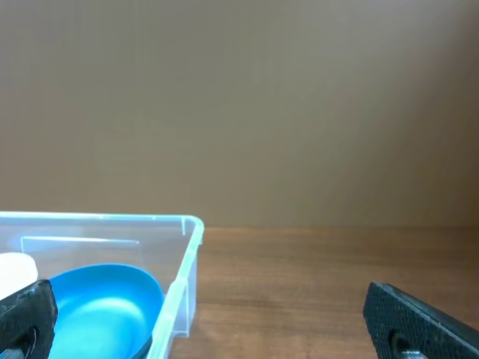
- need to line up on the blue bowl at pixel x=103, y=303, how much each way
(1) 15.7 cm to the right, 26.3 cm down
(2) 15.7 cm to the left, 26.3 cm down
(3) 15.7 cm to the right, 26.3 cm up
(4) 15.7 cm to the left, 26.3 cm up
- 2
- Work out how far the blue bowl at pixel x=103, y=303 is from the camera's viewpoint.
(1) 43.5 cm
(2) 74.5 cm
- 1
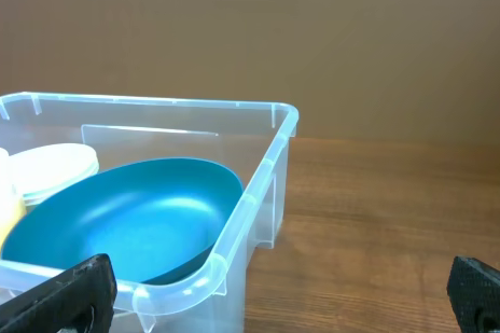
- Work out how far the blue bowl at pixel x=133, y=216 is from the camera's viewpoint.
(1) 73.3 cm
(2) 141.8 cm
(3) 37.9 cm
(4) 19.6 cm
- 3
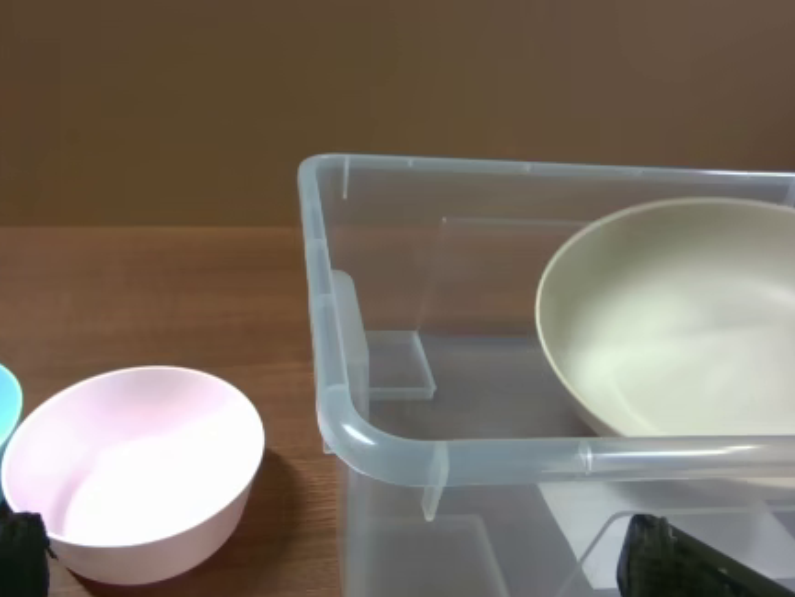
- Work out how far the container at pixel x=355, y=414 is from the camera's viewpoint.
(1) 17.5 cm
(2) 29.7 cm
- 1
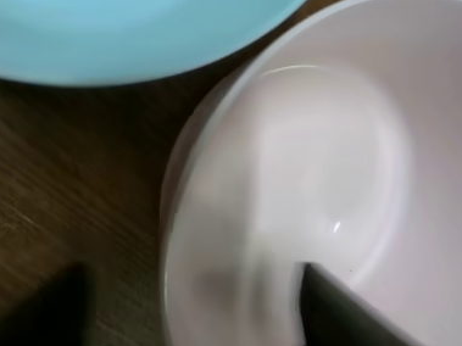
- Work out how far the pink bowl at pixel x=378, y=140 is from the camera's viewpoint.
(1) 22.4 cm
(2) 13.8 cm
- 2
